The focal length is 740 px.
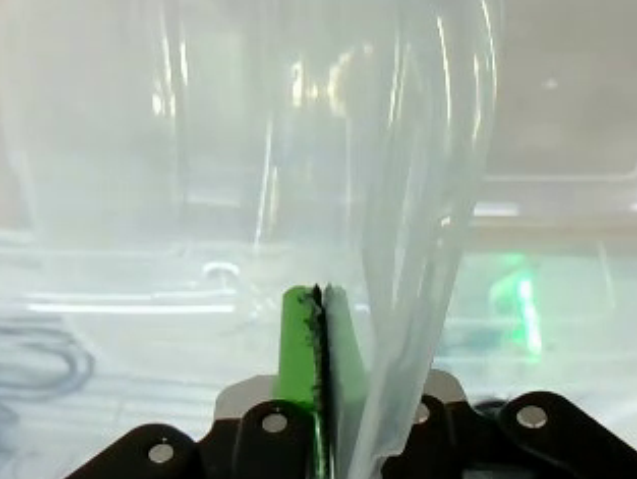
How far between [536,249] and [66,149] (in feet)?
0.85

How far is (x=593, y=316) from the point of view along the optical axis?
42.3 centimetres

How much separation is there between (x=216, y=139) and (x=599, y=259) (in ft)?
0.77

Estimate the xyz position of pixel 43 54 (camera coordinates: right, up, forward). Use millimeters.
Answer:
(-116, 76, 290)

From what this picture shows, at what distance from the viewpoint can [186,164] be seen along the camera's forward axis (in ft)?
1.07

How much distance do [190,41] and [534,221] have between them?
0.21 metres

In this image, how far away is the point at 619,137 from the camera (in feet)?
1.17

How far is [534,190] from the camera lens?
37.8cm

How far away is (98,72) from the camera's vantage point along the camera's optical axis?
0.30 m

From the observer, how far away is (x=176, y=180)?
0.33 metres

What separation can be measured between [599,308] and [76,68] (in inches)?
12.60

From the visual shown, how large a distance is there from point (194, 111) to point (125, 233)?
7.9cm

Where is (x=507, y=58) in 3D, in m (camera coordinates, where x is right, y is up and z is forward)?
(0.088, 0.083, 0.327)

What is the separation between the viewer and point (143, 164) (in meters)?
0.33

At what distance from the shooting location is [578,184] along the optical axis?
1.233 ft

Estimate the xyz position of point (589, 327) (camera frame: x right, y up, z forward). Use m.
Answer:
(0.163, -0.055, 0.425)

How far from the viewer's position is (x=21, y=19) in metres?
0.28
